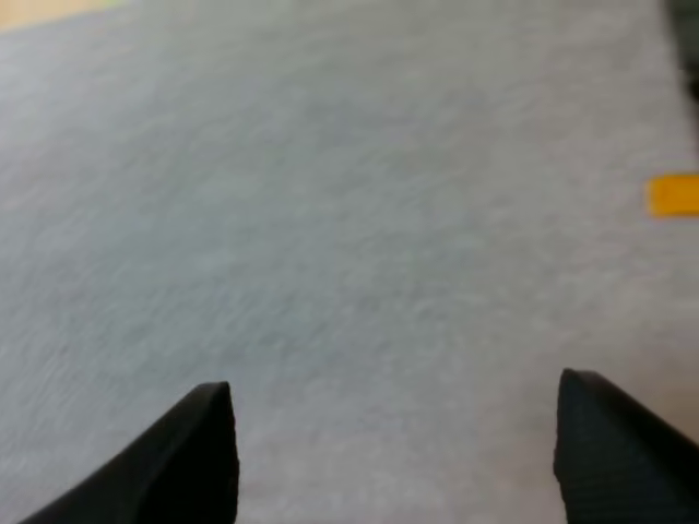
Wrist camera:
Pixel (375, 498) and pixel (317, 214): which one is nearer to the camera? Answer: pixel (375, 498)
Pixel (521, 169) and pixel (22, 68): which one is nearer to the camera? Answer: pixel (521, 169)
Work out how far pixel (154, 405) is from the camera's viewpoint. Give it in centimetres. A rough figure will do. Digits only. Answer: 44
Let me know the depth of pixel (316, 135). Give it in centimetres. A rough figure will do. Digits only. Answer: 51
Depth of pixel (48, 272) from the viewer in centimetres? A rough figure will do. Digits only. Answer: 51
